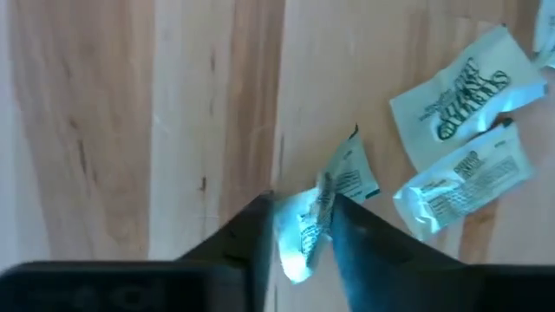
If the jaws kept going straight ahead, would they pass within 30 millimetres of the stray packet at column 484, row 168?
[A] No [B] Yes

A

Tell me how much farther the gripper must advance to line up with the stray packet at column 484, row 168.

1.2 centimetres

